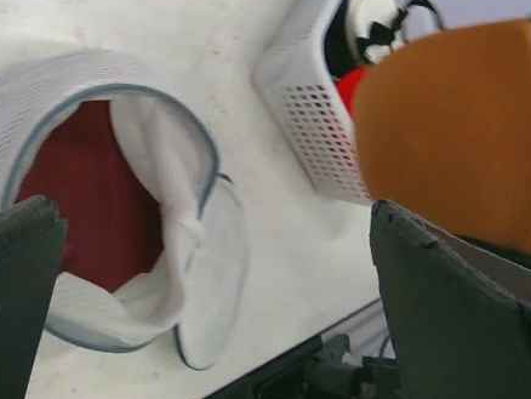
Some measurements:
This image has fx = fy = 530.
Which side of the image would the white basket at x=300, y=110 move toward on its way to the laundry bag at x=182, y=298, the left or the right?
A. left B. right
A
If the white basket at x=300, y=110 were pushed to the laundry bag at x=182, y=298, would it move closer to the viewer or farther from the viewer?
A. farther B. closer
B
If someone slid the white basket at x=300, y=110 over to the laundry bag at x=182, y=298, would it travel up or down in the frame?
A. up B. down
B
